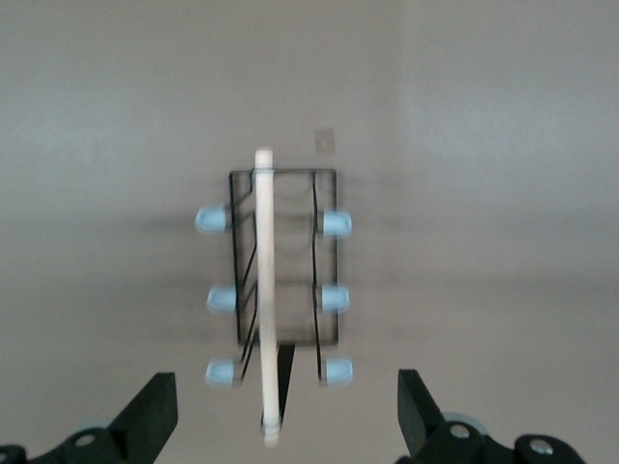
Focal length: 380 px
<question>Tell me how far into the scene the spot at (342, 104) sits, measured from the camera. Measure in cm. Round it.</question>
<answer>around 45 centimetres</answer>
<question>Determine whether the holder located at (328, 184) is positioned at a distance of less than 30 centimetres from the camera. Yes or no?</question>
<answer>no</answer>
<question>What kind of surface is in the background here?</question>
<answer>It is a plain, smooth greyish-beige surface with soft shadows on it.</answer>
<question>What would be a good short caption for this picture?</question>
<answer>Wire rack with blue-tipped prongs</answer>
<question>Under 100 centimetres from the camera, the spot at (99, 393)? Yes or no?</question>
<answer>yes</answer>
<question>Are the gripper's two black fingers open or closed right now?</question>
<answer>Open</answer>
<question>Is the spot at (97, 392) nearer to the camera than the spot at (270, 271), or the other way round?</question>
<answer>the spot at (270, 271)</answer>
